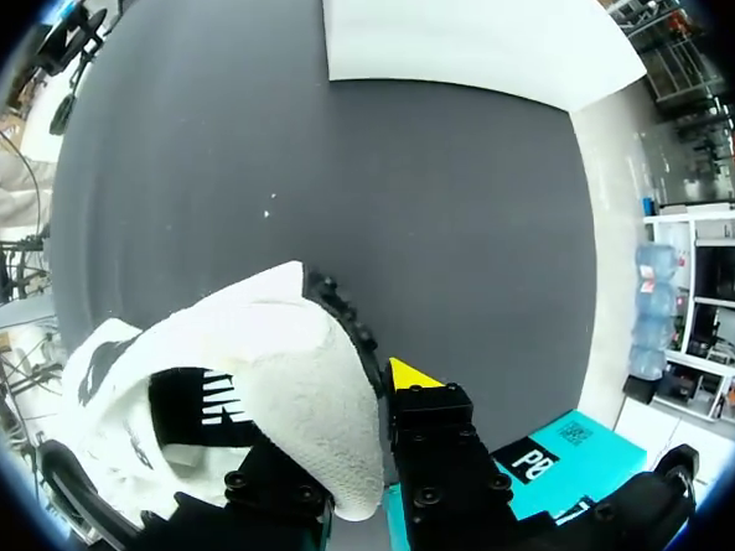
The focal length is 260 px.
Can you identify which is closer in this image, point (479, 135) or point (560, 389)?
point (479, 135)

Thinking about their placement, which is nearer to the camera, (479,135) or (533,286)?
(479,135)

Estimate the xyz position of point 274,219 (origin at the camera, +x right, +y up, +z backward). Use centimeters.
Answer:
(-6.9, 4.1, -18.4)

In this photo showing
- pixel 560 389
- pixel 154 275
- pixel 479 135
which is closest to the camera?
pixel 154 275

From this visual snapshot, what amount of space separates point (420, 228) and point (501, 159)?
0.110m

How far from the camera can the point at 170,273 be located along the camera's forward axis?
0.571ft

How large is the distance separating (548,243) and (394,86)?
0.212 metres

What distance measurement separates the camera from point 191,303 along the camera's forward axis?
0.588ft

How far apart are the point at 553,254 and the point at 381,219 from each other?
0.186 metres

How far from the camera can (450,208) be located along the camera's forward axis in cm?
20.2

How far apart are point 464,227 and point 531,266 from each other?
8.6cm

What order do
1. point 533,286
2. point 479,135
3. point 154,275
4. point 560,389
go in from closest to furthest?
point 154,275 → point 479,135 → point 533,286 → point 560,389

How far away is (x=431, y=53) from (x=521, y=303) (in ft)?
0.771

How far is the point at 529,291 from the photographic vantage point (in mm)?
221

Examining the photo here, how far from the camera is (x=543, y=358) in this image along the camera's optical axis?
0.232 metres

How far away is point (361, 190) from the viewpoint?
0.626 feet

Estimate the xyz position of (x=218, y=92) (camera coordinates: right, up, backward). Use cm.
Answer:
(-13.5, 16.3, -16.5)

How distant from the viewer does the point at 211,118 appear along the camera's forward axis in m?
0.167

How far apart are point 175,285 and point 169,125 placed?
0.149 metres

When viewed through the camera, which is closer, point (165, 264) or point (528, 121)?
point (165, 264)

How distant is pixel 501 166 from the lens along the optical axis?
0.206 m

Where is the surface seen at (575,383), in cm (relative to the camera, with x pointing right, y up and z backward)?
(27.9, -14.9, -24.9)

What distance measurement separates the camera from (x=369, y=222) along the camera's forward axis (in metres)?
0.194
